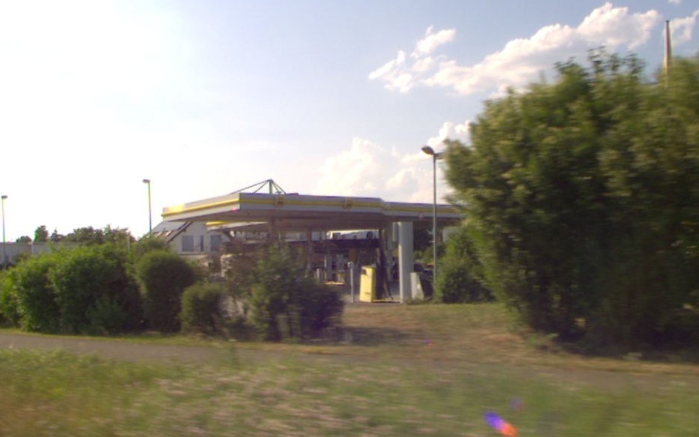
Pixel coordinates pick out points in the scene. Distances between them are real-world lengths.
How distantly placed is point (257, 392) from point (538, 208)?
5.85 m

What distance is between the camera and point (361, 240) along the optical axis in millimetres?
77847

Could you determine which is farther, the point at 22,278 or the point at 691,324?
the point at 22,278

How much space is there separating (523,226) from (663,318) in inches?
89.0

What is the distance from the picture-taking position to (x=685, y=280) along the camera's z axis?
9634 mm

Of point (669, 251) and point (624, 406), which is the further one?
point (669, 251)

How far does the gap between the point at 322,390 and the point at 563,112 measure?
6324mm

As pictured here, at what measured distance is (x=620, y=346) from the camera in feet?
34.9

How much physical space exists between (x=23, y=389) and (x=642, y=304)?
8.02 metres

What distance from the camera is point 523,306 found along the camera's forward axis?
11.1 m

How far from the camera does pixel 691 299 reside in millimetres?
9706

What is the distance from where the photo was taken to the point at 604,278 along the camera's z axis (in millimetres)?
10376

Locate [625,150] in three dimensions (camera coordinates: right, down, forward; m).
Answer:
(3.50, -0.82, 9.59)

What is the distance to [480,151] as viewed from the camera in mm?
10805

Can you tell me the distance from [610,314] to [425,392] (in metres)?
5.51

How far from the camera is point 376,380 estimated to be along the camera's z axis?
20.6ft

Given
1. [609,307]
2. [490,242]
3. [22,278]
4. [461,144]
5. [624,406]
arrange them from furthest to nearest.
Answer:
[22,278], [461,144], [490,242], [609,307], [624,406]

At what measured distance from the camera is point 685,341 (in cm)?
1064

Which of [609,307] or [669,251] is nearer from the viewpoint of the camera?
[669,251]

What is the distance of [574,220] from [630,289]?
48.3 inches

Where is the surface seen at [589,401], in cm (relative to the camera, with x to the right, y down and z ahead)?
(183, 135, 563)

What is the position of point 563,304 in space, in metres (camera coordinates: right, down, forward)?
(3.09, 1.19, 10.74)

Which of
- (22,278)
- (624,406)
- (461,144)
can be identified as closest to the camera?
(624,406)
